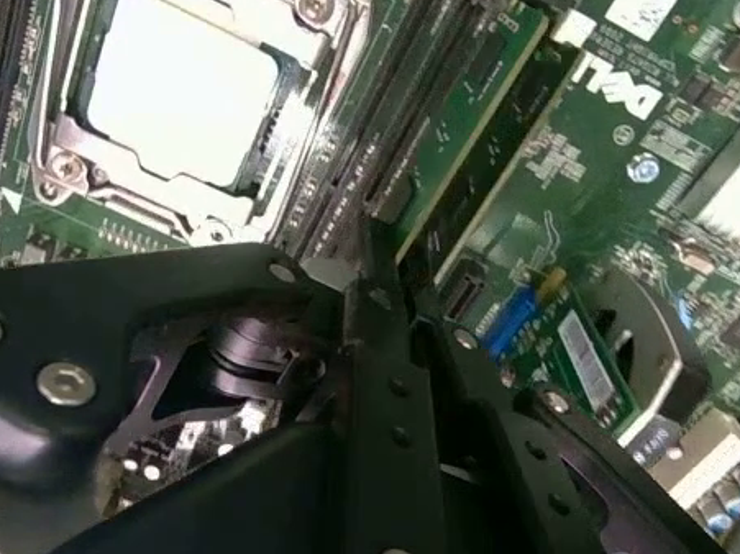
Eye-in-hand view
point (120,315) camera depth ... 3.3 in.
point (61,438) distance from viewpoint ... 2.5 in.
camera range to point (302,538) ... 2.7 in.
